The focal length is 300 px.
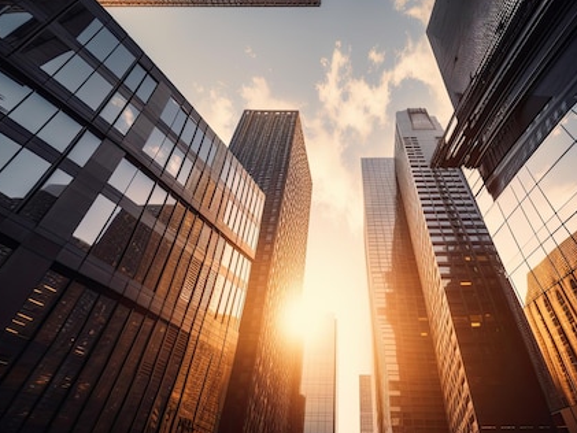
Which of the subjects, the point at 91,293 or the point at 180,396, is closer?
the point at 91,293

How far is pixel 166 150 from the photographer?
23.3 meters

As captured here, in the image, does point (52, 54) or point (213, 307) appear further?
point (213, 307)

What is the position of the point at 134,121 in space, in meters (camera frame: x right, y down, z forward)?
(-9.20, -5.94, 21.38)

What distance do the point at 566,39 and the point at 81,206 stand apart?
90.3ft

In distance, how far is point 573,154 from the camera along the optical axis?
42.6ft

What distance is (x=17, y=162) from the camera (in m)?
15.3

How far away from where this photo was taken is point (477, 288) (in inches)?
2214

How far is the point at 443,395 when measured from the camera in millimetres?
67647

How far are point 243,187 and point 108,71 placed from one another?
15903 millimetres

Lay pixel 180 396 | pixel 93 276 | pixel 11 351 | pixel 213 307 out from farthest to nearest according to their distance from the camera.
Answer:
pixel 213 307 → pixel 180 396 → pixel 93 276 → pixel 11 351

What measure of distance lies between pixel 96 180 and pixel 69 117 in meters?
3.40

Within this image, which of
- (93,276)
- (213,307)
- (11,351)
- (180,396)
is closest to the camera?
(11,351)

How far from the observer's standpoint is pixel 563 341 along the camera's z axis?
14.2 meters

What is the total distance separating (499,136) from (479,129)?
2397mm

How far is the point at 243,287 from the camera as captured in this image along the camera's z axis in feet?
104

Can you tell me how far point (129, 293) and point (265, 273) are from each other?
2015 inches

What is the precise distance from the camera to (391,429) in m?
66.1

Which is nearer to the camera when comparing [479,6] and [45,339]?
[45,339]

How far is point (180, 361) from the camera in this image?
21427mm

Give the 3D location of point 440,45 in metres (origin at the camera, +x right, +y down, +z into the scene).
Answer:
(17.23, -19.05, 31.71)

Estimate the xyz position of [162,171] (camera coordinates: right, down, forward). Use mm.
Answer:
(-8060, -2957, 22545)

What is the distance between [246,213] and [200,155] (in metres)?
8.79
